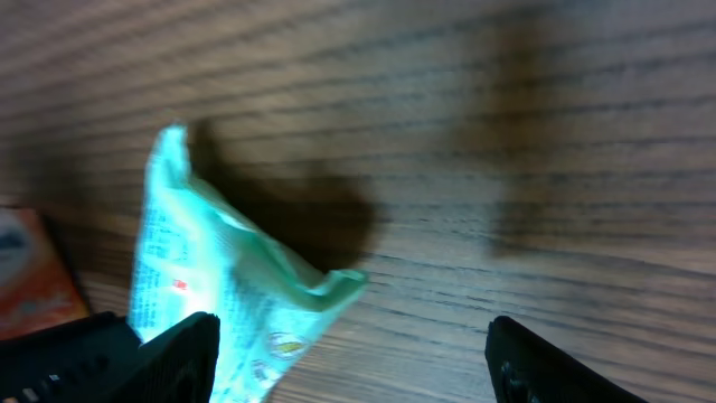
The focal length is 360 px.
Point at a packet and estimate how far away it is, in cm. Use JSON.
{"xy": [215, 268], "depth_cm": 10.8}
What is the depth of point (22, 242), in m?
0.16
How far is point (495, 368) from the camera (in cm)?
9.0
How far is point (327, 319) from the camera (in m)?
0.10
